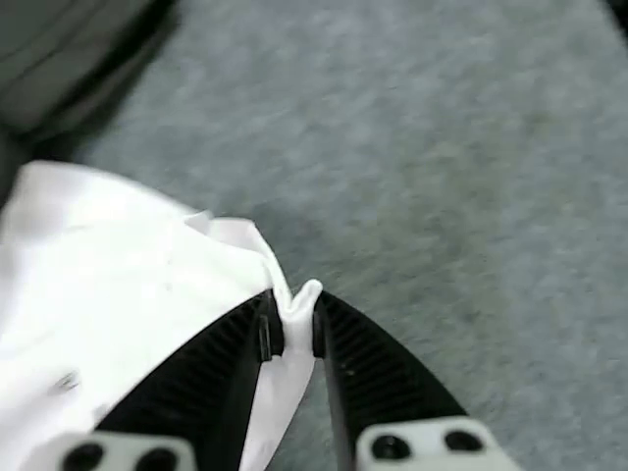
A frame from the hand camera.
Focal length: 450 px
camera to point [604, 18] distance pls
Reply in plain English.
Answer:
The depth is 23.6 cm.
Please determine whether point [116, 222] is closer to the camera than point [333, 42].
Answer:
Yes
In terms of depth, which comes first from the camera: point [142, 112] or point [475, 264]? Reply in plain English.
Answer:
Point [142, 112], it seems.
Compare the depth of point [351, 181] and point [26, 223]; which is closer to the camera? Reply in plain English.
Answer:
Point [26, 223] sits closer.
